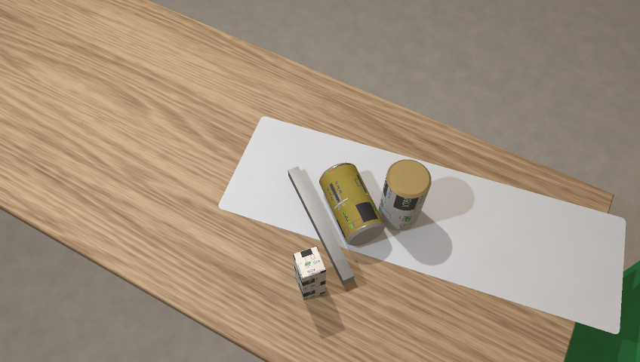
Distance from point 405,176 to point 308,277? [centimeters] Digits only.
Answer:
20.3
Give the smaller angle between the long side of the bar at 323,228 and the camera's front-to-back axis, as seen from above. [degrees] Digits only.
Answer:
25
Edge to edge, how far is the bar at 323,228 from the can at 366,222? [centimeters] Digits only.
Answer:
1.3
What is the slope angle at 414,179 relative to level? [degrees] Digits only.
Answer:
0
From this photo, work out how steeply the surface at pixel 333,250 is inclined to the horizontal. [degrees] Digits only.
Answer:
1
